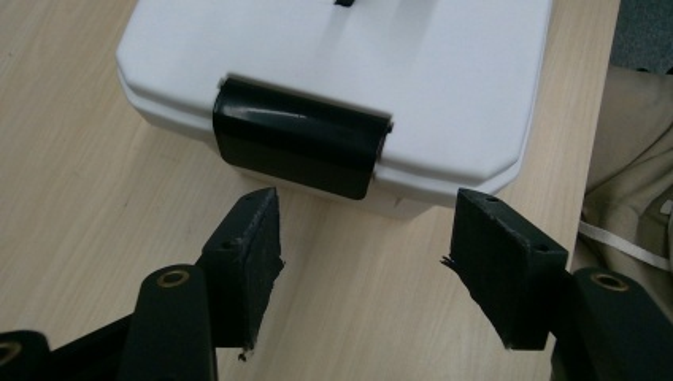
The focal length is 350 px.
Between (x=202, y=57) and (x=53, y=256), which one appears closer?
(x=202, y=57)

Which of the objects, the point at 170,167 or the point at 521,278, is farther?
the point at 170,167

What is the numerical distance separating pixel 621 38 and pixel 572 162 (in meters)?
1.079

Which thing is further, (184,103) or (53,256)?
(53,256)

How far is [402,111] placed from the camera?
0.134 meters

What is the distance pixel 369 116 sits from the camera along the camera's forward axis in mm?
133

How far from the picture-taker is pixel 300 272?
10.32 inches

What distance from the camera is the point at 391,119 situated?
5.26 inches

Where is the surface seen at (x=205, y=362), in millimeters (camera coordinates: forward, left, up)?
(49, 19, -25)

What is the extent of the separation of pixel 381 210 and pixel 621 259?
27.3 cm

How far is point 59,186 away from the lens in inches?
11.19

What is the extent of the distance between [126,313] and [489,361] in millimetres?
270

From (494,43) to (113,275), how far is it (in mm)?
296

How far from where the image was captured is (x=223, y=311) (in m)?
0.072

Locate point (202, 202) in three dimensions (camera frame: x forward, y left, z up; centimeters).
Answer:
(27.7, 10.8, -0.9)

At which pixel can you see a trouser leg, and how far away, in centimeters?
[634, 159], 37.3 centimeters

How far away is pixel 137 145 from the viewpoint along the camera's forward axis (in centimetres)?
29.0

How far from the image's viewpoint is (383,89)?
0.137 meters
